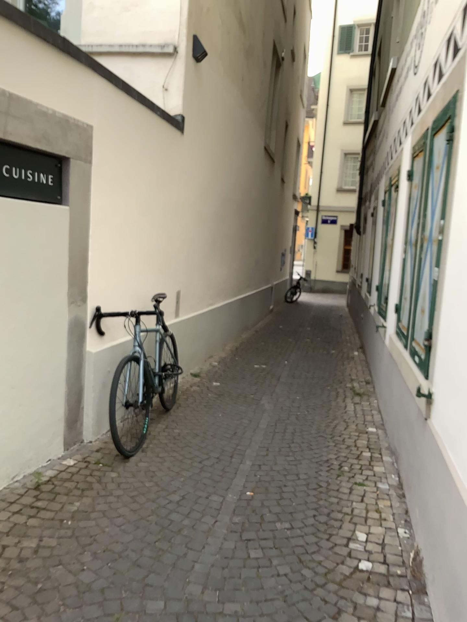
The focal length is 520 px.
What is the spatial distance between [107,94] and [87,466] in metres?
2.46

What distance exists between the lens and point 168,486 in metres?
3.16

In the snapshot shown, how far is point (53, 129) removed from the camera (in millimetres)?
3027

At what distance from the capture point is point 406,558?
8.16 feet

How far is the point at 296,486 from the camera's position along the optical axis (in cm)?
329

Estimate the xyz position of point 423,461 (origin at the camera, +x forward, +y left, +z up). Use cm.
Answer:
(252, -91, -73)

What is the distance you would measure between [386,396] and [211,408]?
154 cm

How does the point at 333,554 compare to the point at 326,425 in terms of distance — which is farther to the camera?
the point at 326,425

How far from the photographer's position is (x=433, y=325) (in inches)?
108

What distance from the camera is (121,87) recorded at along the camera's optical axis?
3760 millimetres

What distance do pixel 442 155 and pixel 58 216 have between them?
2.20 meters

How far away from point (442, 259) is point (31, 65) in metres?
2.34

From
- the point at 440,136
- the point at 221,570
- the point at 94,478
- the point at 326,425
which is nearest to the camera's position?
the point at 221,570

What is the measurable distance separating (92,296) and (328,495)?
1999 mm

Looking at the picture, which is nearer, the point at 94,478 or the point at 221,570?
the point at 221,570

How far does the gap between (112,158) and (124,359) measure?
4.82ft

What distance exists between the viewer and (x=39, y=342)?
3053mm

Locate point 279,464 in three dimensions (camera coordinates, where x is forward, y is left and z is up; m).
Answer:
(3.63, -0.31, -1.07)

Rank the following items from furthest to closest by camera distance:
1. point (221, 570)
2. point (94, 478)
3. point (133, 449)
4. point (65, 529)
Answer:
point (133, 449), point (94, 478), point (65, 529), point (221, 570)

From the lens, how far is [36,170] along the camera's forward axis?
9.72 ft

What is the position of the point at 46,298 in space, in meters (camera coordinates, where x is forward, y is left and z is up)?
(3.08, 1.11, 0.06)

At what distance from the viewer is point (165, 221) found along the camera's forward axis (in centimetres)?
475

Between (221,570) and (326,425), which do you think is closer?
(221,570)
